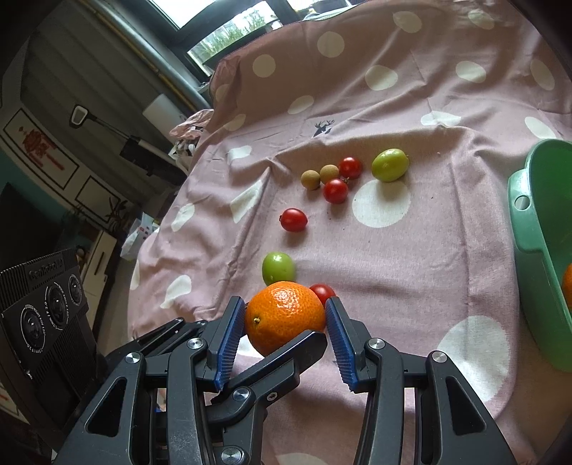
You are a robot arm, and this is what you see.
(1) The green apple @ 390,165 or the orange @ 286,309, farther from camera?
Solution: green apple
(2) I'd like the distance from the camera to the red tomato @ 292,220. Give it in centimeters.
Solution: 25.6
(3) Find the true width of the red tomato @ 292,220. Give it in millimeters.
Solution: 31
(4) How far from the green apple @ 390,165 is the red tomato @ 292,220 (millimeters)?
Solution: 131
